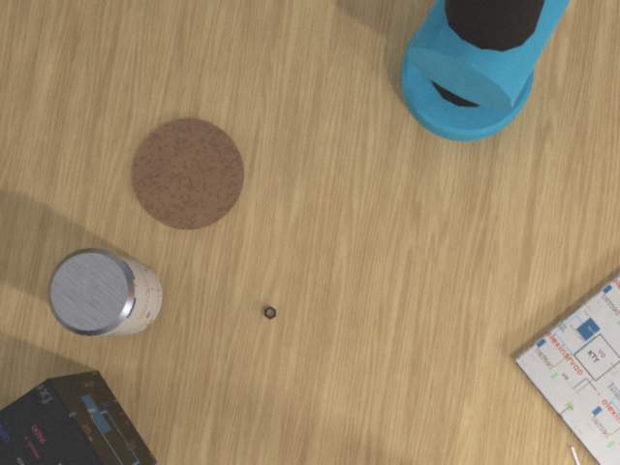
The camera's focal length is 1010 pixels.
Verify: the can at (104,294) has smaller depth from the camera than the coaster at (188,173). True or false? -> true
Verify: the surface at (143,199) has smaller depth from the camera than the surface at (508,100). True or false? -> false
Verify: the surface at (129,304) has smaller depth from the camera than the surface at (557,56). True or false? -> true
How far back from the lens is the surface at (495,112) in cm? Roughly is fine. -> 84 centimeters
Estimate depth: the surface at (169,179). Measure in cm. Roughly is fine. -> 88 centimeters
